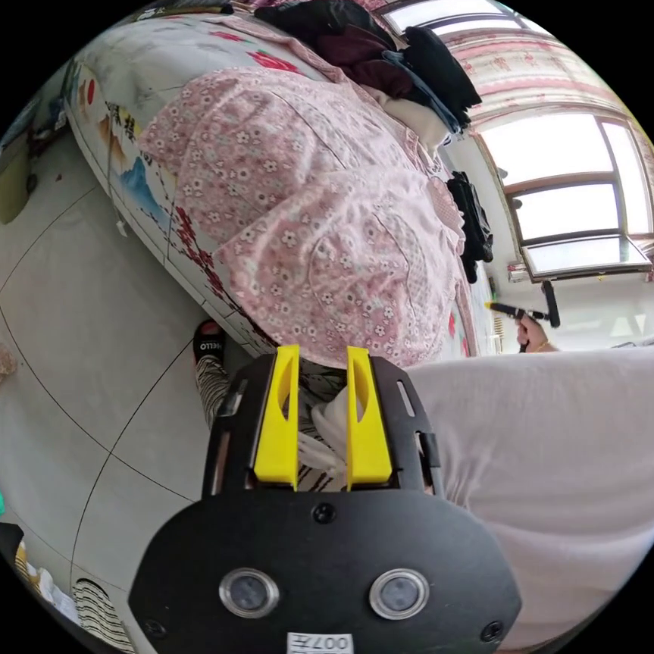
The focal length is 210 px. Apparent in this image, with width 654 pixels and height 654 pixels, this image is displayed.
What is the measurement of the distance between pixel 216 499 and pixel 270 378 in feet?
0.18

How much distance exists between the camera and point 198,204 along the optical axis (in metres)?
0.23

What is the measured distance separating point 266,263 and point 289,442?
6.68 inches

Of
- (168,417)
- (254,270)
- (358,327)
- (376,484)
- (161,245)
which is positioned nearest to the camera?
(376,484)

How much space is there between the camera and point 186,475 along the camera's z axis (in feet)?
2.24

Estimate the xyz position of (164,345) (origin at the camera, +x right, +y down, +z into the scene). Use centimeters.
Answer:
(-70.5, 6.6, 76.6)

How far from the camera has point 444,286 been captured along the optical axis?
402 mm

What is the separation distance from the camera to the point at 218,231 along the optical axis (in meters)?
0.25

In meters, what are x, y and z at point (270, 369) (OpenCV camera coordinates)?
(-0.027, 0.020, 0.097)

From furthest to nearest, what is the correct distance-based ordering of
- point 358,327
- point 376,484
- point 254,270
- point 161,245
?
point 161,245 → point 358,327 → point 254,270 → point 376,484

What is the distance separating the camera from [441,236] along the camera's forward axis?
479 mm

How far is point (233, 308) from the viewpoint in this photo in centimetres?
51.8

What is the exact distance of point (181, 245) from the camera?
0.43 meters

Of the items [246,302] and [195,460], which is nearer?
[246,302]

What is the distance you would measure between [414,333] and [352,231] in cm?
16.5

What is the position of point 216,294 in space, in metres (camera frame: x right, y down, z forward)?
(-0.290, -0.090, 0.516)

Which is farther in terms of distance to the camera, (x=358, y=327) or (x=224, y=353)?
(x=224, y=353)

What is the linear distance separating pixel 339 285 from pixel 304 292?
40 millimetres

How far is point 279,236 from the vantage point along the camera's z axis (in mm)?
187

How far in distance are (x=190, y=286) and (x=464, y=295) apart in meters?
0.85

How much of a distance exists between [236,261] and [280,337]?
10.5cm

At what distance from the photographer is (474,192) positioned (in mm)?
688

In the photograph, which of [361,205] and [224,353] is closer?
[361,205]
